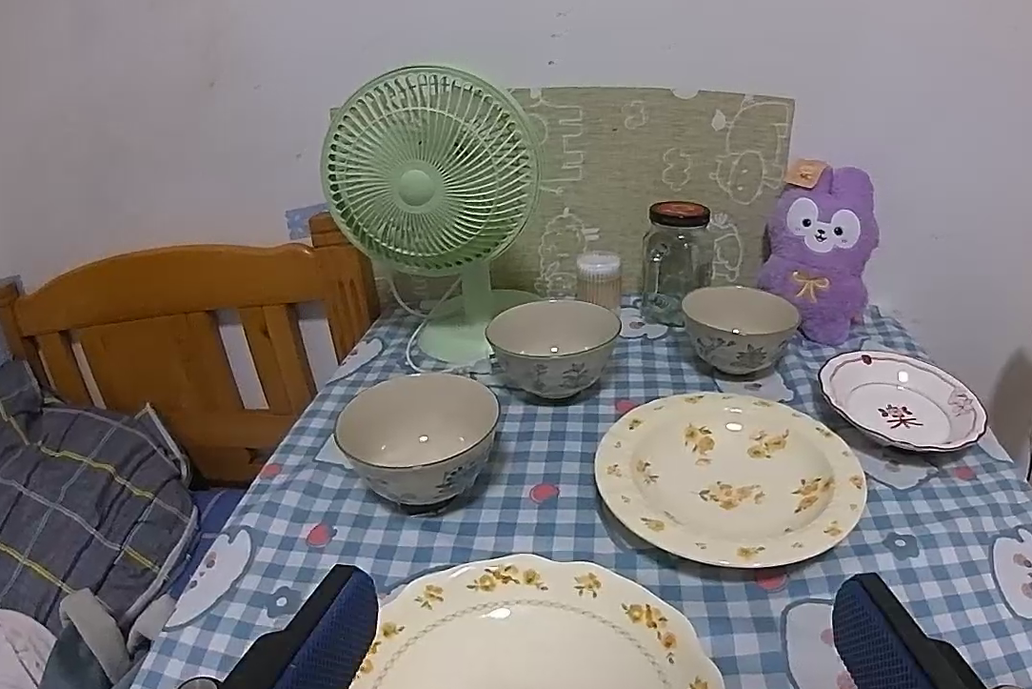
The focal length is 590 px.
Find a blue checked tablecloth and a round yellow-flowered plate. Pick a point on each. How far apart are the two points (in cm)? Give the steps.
Blue checked tablecloth: at (567, 503), depth ≈ 44.3 cm
Round yellow-flowered plate: at (729, 477), depth ≈ 45.8 cm
Difference across the image ≈ 12.9 cm
Depth difference = 45.8 - 44.3 = 1.5 cm
Distance = √(difference across the image² + depth difference²) = √(12.9² + 1.5²) = 13.0 cm
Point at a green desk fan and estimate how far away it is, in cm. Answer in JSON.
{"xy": [433, 198], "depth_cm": 49.2}
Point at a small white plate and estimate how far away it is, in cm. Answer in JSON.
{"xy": [900, 399], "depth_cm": 55.4}
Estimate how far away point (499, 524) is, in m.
0.42
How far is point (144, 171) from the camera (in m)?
0.65
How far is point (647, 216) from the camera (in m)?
0.72
